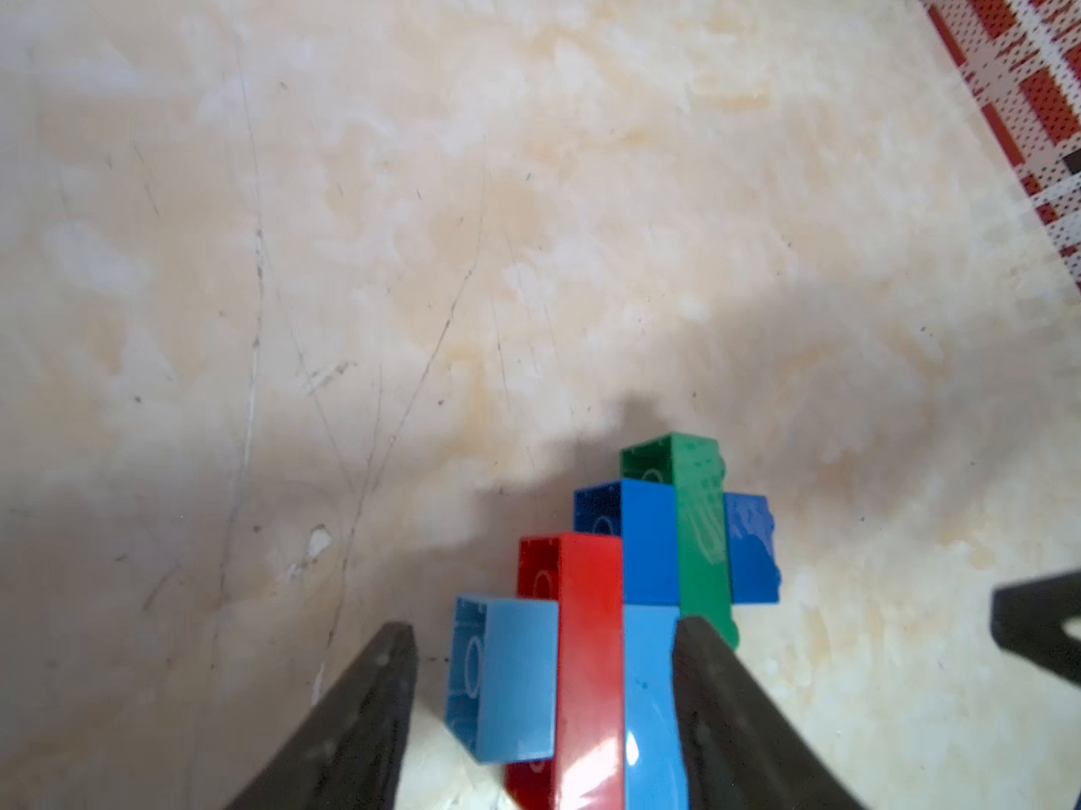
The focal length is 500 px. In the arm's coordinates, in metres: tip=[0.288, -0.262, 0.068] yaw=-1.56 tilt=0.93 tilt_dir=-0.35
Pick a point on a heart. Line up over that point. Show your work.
Heart: pixel (622, 592)
Going straight down, the gripper lands at: (492, 632)
Error right in the image ≈ 0.038 m
Error up in the image ≈ 0.008 m
Image right, in the arm's axes = (cos(yaw), sin(yaw)) = (cos(-1.56), sin(-1.56)) = (0.011, -1.000)
Image up, in the arm's axes = (-sin(yaw), cos(yaw)) = (1.000, 0.011)
Move = error right × image right + error up × image up = 0.038 × (0.011, -1.000) + 0.008 × (1.000, 0.011) = (0.008, -0.038) m
New position = tip + move = (0.288, -0.262) + (0.008, -0.038) = (0.296, -0.300) m
Distance to move = √(0.008² + (-0.038)²) = 0.039 m
Already lined up (within 0.02 m)? 0.039 ≥ 0.02, so no
